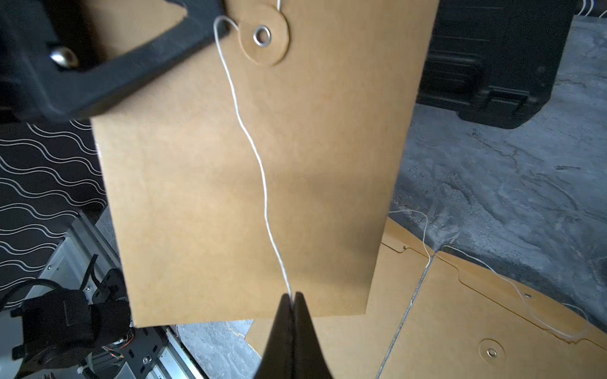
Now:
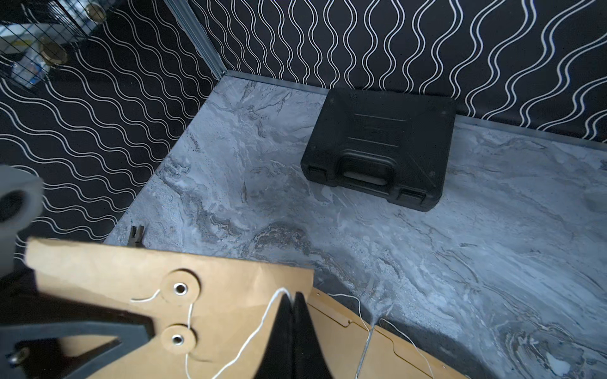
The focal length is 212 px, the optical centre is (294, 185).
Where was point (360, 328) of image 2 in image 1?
[418, 254]
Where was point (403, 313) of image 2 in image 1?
[472, 241]
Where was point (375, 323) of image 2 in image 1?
[436, 250]
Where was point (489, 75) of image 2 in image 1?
out of view
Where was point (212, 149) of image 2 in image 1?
hidden
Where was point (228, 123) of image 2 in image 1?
hidden
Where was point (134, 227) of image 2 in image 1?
hidden
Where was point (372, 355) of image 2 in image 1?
[431, 281]
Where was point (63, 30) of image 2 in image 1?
out of view
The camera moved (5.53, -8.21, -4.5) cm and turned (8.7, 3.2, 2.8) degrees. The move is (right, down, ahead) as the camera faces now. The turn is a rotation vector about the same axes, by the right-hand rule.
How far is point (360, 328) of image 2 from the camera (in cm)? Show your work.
Same point in image 1: (418, 254)
Lens distortion: small, but non-square pixels can throw off triangulation
Estimated depth ≈ 32.4 cm
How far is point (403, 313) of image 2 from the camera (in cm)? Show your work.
Same point in image 1: (472, 241)
Lens distortion: small, but non-square pixels can throw off triangulation
Estimated depth ≈ 32.0 cm
